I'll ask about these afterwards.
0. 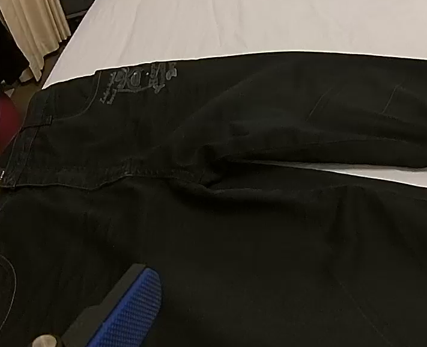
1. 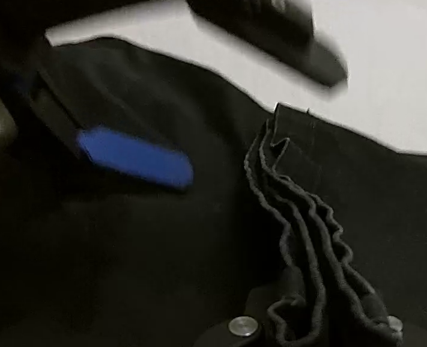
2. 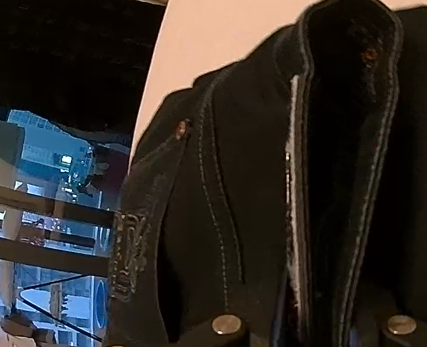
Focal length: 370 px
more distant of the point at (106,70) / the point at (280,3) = point at (106,70)
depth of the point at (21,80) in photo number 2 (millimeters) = 1184
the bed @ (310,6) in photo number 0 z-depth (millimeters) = 575
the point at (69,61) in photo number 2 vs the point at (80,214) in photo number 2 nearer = point at (69,61) in photo number 2
